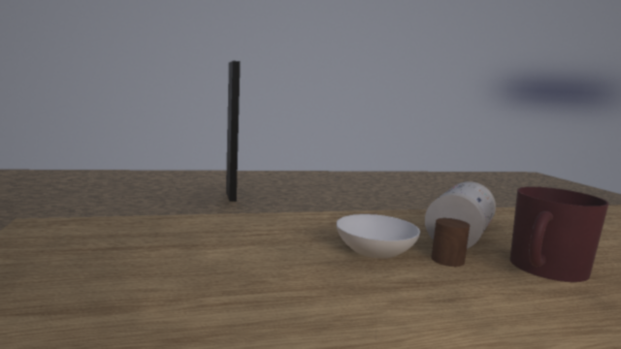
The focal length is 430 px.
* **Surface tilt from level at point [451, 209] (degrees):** 90
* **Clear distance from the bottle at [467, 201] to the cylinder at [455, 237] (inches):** 0.7
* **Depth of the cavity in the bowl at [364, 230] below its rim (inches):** 0.9
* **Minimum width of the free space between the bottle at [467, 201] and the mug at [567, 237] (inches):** 1.1
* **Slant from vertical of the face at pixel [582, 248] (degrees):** 3
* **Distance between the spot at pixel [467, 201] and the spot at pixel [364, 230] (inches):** 4.6
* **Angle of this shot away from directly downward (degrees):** 79
